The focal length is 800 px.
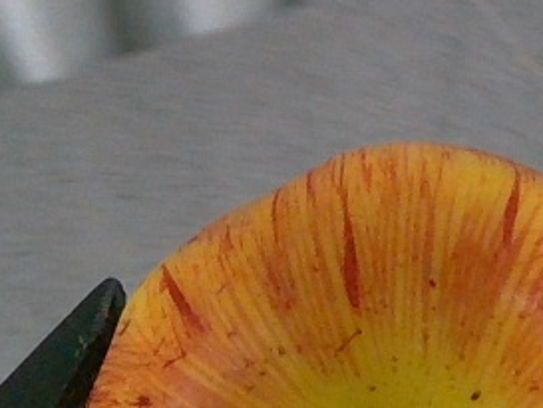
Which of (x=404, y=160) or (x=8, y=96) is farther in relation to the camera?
(x=8, y=96)

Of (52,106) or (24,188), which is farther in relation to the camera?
(52,106)

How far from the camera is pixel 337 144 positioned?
0.348m

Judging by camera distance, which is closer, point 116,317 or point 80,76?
point 116,317

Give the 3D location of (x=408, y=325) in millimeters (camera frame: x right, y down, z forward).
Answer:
(12, 10, 69)

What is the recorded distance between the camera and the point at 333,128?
35.4 centimetres

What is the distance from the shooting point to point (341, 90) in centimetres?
36.7

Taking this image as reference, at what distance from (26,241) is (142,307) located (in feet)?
0.876

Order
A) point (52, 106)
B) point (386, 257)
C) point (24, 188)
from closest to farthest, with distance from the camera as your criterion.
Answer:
point (386, 257), point (24, 188), point (52, 106)

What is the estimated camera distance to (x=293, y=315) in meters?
0.070

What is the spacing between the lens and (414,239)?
0.231 feet

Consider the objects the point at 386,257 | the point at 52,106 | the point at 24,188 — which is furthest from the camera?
the point at 52,106

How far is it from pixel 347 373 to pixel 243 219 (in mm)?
17

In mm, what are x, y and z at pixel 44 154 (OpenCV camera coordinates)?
(-100, -23, 355)

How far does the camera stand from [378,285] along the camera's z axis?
0.230ft

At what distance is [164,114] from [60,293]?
0.096 m

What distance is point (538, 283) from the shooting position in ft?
0.224

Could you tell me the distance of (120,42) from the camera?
1.310 ft

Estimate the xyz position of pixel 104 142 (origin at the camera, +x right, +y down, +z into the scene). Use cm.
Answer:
(-7.4, -2.8, 35.7)

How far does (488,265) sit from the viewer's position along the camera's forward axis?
0.227ft

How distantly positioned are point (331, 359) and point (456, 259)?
1.4 centimetres

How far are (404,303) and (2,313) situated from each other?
0.878 feet
